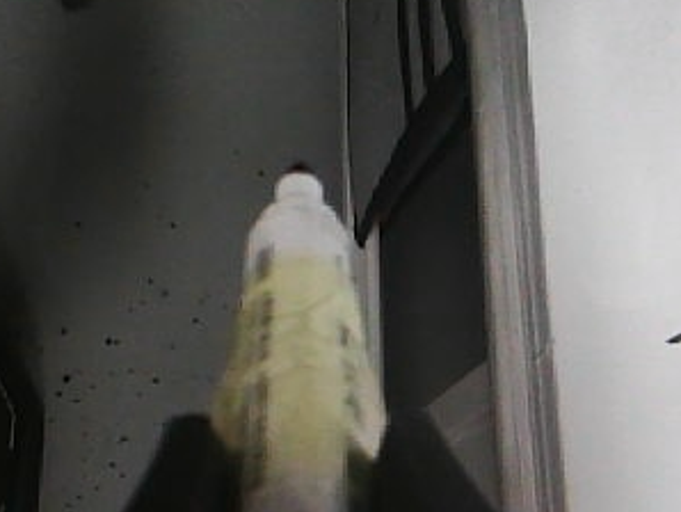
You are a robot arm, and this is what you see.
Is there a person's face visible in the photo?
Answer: No, no face can be seen.
Verify: the yellowish marker pen at (300, 337) has smaller depth from the camera than the spot at pixel (51, 469).
Answer: Yes
Depth of the spot at pixel (186, 238) from the viewer? Report lengths in meters. Answer in a sentence.
Answer: Measured from the camera, the spot at pixel (186, 238) is 1.25m away.
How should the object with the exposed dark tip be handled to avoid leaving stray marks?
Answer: Hold it by its body and keep the dark tip from touching any surface you don't want marked.
How far from the camera would you say the spot at pixel (131, 181) is? Report lengths in meters. Answer in a sentence.
Answer: The distance between the lens and the spot at pixel (131, 181) is 1.26m.
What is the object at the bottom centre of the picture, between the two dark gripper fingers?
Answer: It looks like a marker pen with a white and yellowish body.
Which of the spot at pixel (453, 433) and the spot at pixel (67, 275) is at the greater distance from the camera? Answer in a sentence.
Answer: Of the pair the spot at pixel (453, 433) and the spot at pixel (67, 275), the one farther out is the spot at pixel (67, 275).
